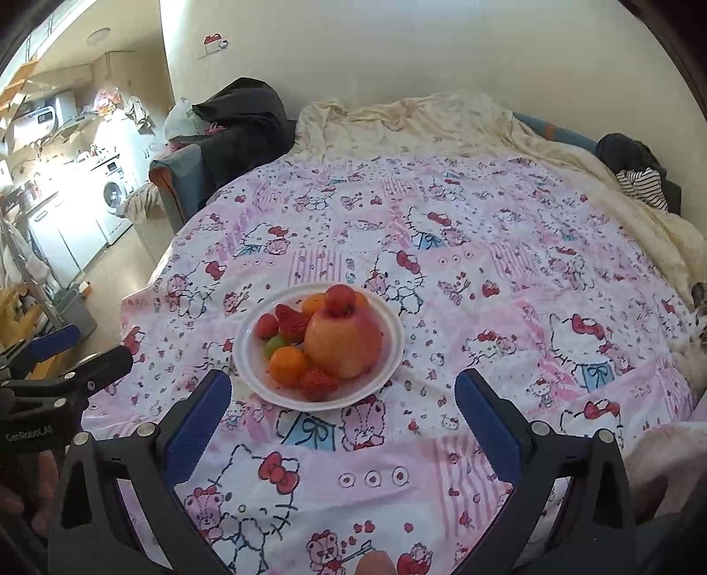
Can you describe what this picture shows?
A gripper is held over a pink cartoon-patterned sheet with a white plate of colorful fruit on it, while a room with appliances is visible in the background.

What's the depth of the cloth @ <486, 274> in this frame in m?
around 0.37 m

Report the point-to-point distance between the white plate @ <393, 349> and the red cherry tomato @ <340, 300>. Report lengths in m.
around 0.09 m

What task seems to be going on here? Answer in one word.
Grasping

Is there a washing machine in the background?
Yes, a white front-loading washing machine is in the background on the left.

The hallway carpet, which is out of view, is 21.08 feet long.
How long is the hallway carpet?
The hallway carpet is 21.08 feet long.

